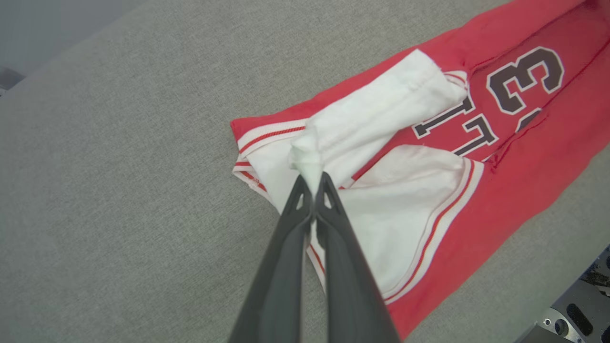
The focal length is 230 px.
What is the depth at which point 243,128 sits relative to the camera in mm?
190

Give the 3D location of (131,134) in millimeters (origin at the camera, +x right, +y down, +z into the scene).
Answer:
(-148, -26, 196)

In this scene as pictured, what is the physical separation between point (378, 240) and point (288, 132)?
0.354 ft

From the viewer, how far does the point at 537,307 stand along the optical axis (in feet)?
0.588

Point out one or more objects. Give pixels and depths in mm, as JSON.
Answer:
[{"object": "garment", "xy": [476, 156], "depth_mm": 193}]

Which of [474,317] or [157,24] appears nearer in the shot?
[474,317]

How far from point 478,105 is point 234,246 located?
0.783ft

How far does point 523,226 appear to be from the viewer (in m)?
0.187

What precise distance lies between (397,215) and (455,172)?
6.1 centimetres

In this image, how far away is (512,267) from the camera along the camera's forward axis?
0.594ft

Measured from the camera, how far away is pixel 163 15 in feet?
0.727

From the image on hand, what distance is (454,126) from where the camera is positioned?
7.75 inches

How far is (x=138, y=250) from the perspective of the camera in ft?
0.585

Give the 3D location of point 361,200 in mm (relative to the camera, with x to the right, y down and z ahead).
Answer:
(43, 27, 174)

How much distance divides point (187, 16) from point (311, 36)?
123 millimetres

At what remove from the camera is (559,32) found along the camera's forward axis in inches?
8.40

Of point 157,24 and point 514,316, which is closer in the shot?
point 514,316
